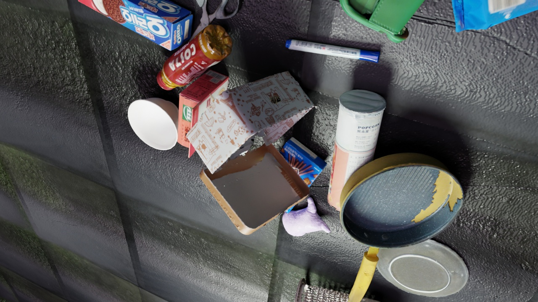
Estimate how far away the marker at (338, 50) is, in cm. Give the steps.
Edge pixels: (285, 43), (379, 57)
Real size across the line of sight ≈ 14.5 cm
Apparent size = √((379 − 285)² + (57 − 43)²) = 95 px
Focal length ≈ 390 px
Depth = focal length × real size ÷ apparent size = 390 × 14.5 ÷ 95 = 59.5 cm
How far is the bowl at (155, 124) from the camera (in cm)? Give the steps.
Edge pixels: (157, 97), (157, 149)
Real size across the line of sight ≈ 10.7 cm
Apparent size = 149 − 97 = 52 px
Depth = focal length × real size ÷ apparent size = 390 × 10.7 ÷ 52 = 80.2 cm
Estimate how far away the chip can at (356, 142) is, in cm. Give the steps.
Edge pixels: (353, 89), (339, 210)
Real size across the line of sight ≈ 20.6 cm
Apparent size = √((353 − 339)² + (210 − 89)²) = 122 px
Depth = focal length × real size ÷ apparent size = 390 × 20.6 ÷ 122 = 65.9 cm
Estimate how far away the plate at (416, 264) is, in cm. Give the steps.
Edge pixels: (376, 268), (467, 268)
Real size across the line of sight ≈ 18.4 cm
Apparent size = 467 − 376 = 91 px
Depth = focal length × real size ÷ apparent size = 390 × 18.4 ÷ 91 = 78.9 cm
